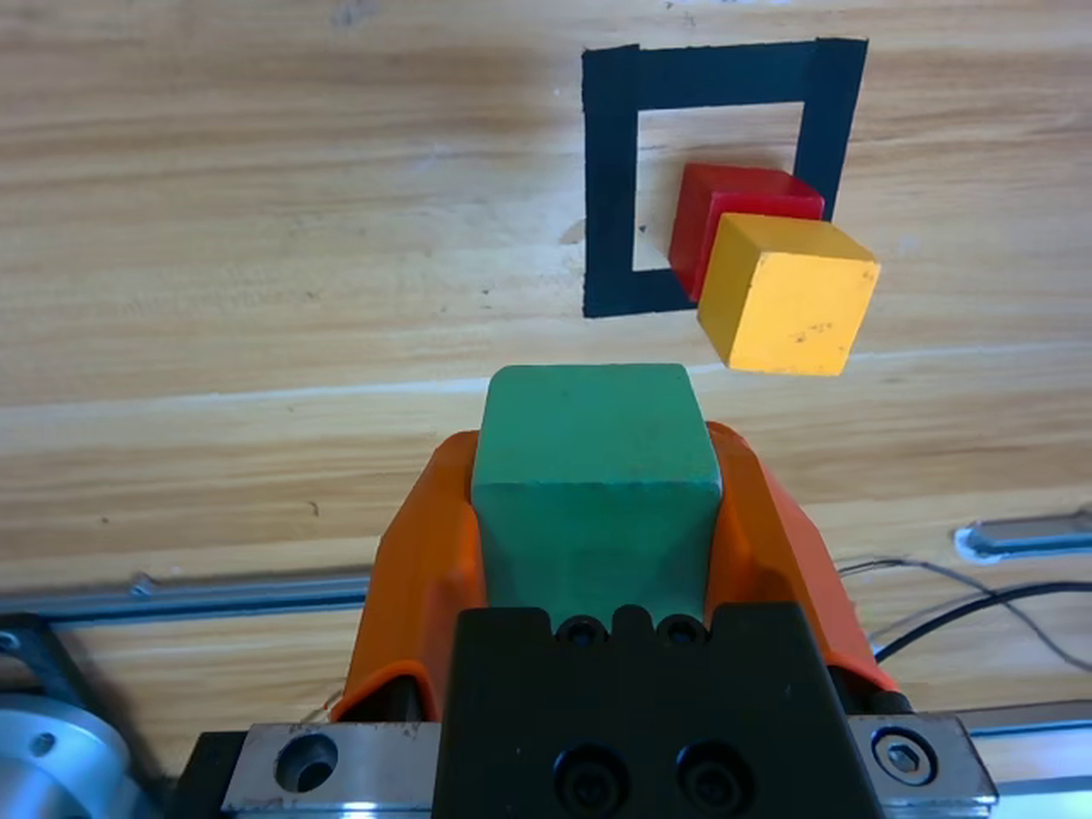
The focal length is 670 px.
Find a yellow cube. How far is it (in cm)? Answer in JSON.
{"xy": [790, 282], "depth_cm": 20.2}
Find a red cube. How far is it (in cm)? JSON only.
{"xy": [714, 188], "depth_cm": 23.0}
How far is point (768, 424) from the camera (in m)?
0.33
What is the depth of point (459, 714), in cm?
6.8
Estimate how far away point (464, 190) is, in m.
0.26
